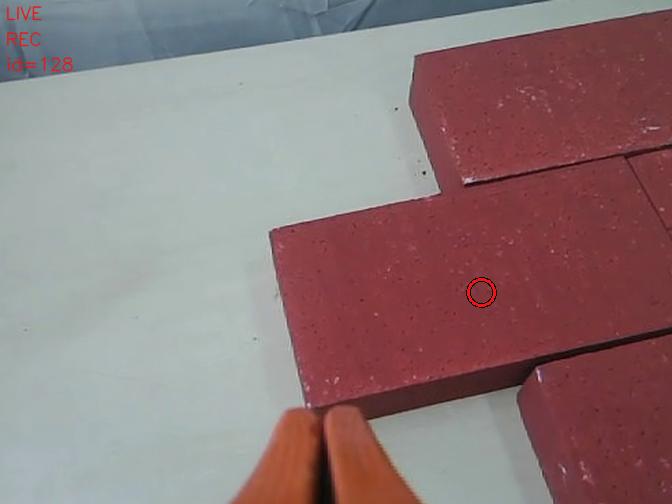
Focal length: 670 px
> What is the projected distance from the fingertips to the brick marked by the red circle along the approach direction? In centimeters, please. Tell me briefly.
Around 26.7 cm to go.
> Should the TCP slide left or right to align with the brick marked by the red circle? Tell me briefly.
Right.
